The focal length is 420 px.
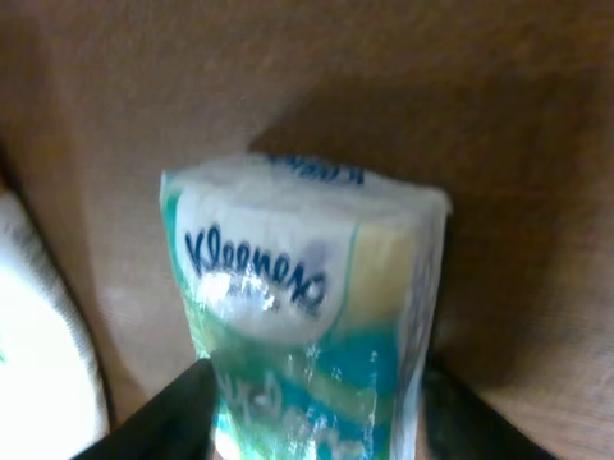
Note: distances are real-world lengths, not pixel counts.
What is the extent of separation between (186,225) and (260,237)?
0.058 ft

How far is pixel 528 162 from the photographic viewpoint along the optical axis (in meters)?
0.070

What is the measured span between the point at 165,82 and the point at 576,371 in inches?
4.53

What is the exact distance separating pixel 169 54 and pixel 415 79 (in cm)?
6.3

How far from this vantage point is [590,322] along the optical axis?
2.95 inches

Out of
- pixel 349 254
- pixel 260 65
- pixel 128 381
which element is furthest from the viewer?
pixel 128 381

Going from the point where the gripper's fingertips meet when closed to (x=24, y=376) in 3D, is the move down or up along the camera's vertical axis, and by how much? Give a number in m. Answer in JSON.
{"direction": "down", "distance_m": 0.024}

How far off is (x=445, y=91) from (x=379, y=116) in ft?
0.044

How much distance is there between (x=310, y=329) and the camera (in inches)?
2.79

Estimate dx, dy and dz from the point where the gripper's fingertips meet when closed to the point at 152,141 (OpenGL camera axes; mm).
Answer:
(-46, 60, -24)

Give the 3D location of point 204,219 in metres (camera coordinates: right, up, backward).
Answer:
(-0.018, 0.002, -0.075)

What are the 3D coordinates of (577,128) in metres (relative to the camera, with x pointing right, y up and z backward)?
(0.043, 0.016, -0.064)

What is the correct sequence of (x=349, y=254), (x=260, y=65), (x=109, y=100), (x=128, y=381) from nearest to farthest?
1. (x=349, y=254)
2. (x=260, y=65)
3. (x=109, y=100)
4. (x=128, y=381)

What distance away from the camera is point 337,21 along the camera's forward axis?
7.8 cm

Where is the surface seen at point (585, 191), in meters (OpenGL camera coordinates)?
(0.046, 0.006, -0.067)

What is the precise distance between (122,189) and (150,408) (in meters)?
0.086

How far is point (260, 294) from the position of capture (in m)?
0.073

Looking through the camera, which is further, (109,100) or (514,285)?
(109,100)

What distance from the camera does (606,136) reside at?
63 mm

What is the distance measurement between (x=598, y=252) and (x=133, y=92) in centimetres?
11.6

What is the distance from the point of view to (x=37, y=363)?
168 millimetres

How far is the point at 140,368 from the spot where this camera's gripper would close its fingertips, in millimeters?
113

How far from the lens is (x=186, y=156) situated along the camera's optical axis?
0.376 feet

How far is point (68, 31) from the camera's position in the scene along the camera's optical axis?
0.395ft

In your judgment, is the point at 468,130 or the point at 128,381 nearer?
the point at 468,130

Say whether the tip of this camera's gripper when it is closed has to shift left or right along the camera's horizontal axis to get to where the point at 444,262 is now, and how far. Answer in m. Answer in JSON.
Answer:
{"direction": "right", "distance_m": 0.026}

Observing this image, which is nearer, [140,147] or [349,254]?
[349,254]
